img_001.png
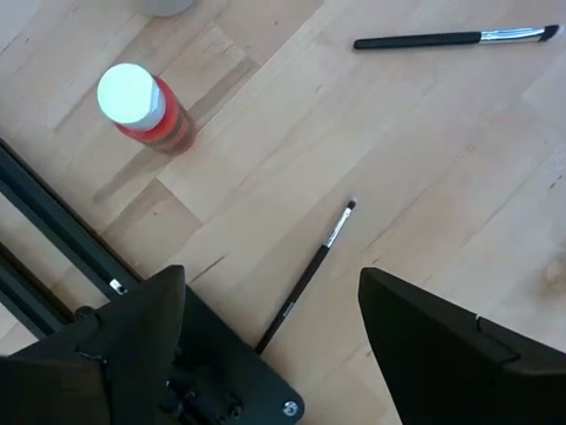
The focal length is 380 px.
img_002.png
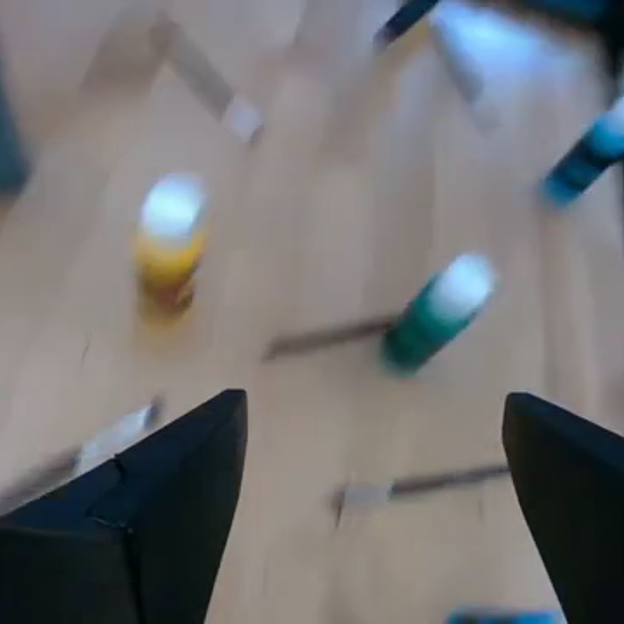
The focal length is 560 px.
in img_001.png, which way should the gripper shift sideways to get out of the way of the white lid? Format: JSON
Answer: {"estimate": "right"}
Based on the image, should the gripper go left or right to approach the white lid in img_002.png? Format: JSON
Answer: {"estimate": "right"}
